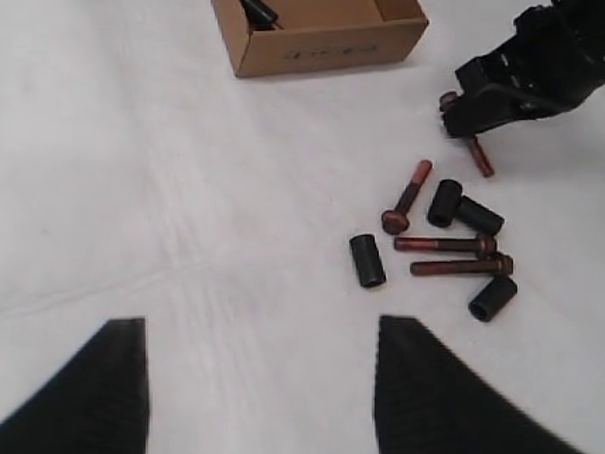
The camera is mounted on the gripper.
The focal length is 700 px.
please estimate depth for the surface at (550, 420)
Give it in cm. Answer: About 47.7 cm
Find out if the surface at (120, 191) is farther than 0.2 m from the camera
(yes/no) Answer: Yes
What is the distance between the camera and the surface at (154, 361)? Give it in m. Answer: About 0.420 m
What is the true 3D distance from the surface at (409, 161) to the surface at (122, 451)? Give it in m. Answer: About 0.453 m
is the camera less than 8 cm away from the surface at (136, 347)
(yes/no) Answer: No
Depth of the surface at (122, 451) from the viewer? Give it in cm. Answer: About 10.1 cm
